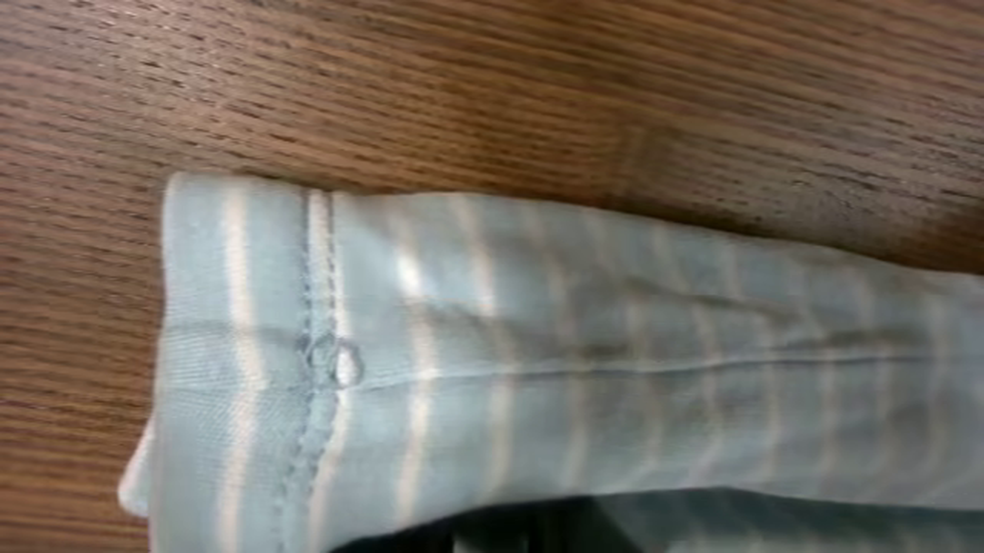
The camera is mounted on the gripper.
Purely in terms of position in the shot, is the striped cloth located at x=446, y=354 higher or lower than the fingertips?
In the shot, the striped cloth located at x=446, y=354 appears higher than the fingertips.
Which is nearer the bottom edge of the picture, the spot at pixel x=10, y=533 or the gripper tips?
The spot at pixel x=10, y=533 is nearer the bottom of the picture than the gripper tips.
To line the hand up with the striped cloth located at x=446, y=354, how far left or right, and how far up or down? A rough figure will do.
You'd go 1cm to the left and 3cm up.
